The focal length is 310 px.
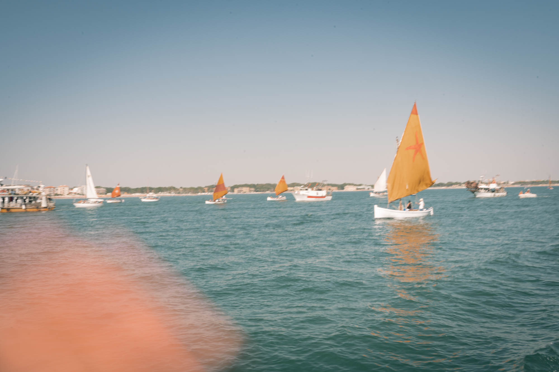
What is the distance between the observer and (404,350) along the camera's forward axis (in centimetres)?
1004

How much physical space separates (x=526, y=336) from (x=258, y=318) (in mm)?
9713

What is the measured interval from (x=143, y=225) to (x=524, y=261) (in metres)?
52.3

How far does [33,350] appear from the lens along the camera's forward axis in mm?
10055

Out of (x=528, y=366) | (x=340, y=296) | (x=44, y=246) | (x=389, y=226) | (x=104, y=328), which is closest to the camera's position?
(x=528, y=366)

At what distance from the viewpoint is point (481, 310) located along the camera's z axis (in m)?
13.1

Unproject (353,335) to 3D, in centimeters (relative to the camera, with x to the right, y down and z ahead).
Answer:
(270, 544, 1108)

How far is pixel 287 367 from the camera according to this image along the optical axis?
923cm

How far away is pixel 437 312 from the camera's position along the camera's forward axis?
13.0m

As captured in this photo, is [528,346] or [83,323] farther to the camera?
[83,323]

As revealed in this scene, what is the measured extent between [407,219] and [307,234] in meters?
17.6

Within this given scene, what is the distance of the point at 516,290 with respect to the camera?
15562 millimetres

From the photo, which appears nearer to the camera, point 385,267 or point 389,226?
point 385,267

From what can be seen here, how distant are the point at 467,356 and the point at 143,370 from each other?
986cm

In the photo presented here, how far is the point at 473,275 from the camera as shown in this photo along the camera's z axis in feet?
59.9

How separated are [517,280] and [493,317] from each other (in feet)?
22.4

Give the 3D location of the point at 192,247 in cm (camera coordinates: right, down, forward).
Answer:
(-873, 621, 3072)

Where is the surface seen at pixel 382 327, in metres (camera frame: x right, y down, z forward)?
(3.93, 5.43, 11.68)

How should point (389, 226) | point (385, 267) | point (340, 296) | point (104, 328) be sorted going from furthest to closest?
point (389, 226) > point (385, 267) > point (340, 296) > point (104, 328)

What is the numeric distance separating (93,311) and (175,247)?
1736cm

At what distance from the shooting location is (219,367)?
360 inches

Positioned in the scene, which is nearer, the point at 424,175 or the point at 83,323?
the point at 83,323

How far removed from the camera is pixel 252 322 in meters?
12.4
